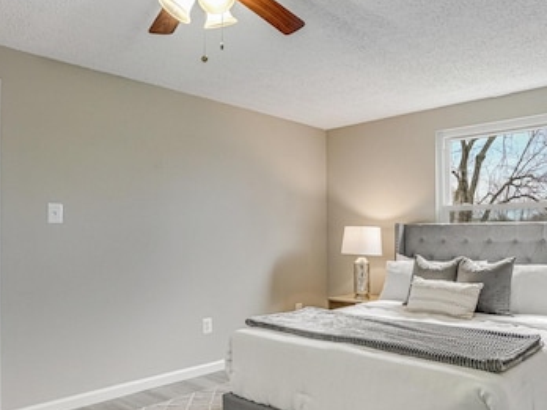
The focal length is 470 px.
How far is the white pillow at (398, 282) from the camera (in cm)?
406.2
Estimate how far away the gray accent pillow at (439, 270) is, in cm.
368.6
